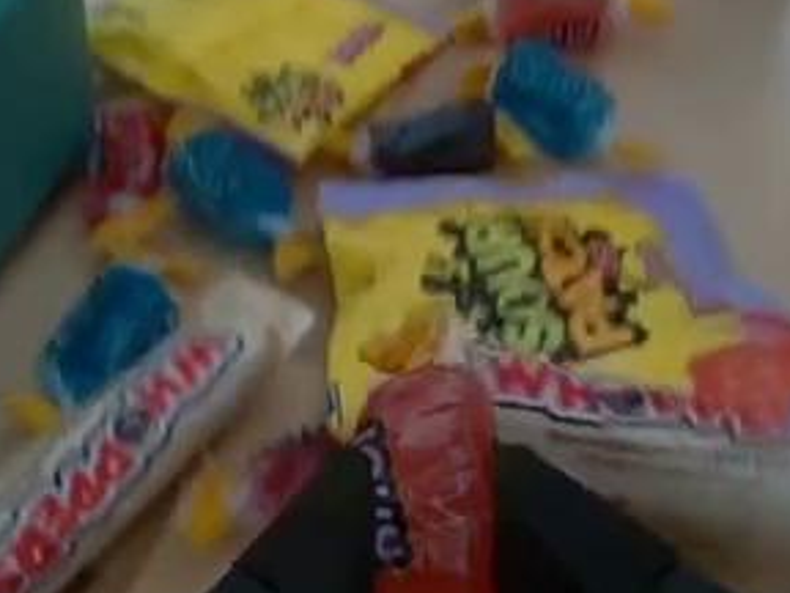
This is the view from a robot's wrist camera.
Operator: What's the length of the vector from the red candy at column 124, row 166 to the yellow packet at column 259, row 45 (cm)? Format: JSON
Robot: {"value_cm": 5.2}
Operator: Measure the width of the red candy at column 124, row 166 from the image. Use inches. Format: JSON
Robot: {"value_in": 0.6}
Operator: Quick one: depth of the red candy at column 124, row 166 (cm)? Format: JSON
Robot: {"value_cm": 18.9}
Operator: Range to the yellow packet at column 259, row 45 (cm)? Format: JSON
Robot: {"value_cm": 21.7}
